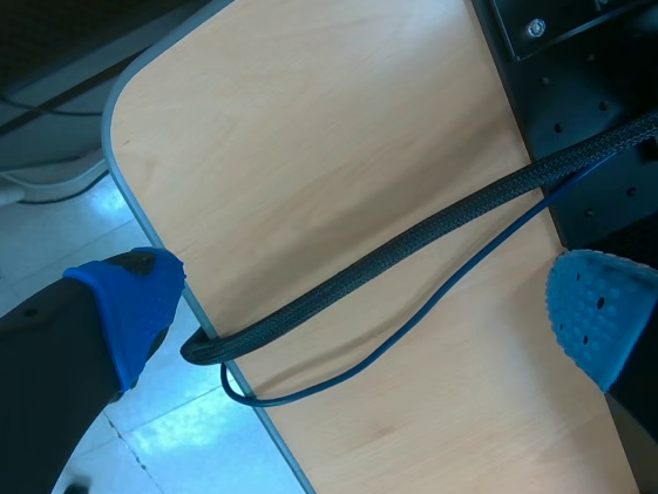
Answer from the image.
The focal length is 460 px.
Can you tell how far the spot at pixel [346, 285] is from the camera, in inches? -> Its depth is about 10.9 in.
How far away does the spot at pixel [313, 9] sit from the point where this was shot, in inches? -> Estimated at 10.5 in.
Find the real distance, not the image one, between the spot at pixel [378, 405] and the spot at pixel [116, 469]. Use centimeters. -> Somewhere around 107.0 cm.
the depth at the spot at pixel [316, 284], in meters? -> About 0.303 m from the camera.
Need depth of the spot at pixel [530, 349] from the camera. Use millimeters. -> Maybe 325 mm.
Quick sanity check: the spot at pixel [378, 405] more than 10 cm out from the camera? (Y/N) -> Y
